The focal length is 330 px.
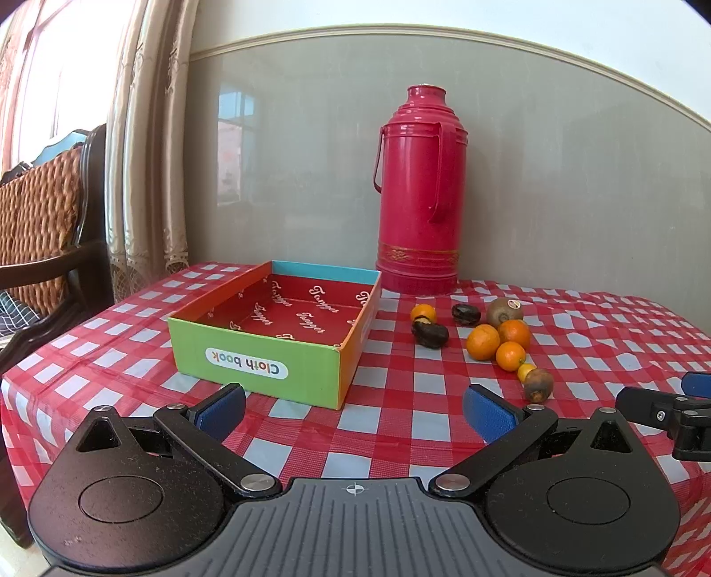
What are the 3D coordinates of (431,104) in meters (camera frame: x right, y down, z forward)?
(0.126, -0.332, 0.460)

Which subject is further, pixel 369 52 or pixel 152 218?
pixel 152 218

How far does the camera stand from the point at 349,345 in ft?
0.869

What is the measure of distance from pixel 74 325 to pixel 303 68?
80.4 centimetres

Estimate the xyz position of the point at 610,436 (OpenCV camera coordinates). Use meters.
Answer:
(0.077, 0.039, 0.072)

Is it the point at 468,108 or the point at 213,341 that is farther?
the point at 468,108

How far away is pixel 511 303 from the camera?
0.407 metres

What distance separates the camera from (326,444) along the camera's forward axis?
0.220 metres

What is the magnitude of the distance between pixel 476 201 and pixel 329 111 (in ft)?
1.169

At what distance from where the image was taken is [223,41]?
57.5 cm

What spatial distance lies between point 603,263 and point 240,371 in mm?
763

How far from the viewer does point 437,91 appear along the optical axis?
1.519 feet

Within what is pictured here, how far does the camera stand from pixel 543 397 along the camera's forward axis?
0.260 metres

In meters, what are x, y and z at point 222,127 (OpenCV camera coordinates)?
(-0.305, -0.415, 0.644)

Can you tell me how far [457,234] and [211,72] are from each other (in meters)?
0.689

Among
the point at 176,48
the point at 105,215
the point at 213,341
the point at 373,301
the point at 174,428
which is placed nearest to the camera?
the point at 174,428

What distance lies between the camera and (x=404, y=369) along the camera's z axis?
326 mm

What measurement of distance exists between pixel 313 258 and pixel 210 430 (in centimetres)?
63.1

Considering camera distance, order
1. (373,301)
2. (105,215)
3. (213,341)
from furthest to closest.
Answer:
(105,215) > (373,301) > (213,341)

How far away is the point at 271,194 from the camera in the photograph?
68.0cm

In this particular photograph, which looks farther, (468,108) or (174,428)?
(468,108)

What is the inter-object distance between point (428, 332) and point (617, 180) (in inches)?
24.83

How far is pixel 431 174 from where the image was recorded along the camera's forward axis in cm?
46.9
